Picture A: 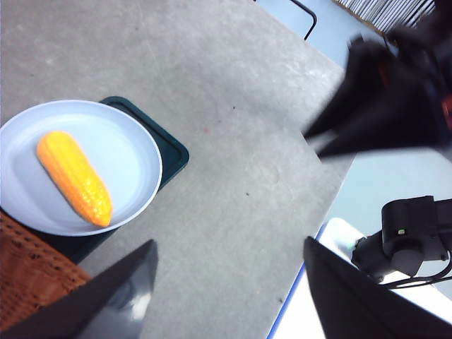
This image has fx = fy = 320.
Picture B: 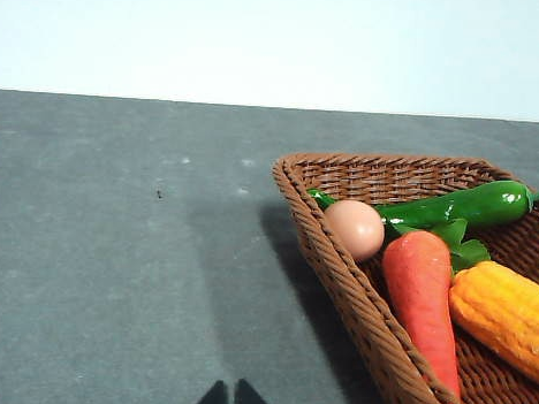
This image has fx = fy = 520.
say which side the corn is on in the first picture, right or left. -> left
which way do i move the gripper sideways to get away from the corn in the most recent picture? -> left
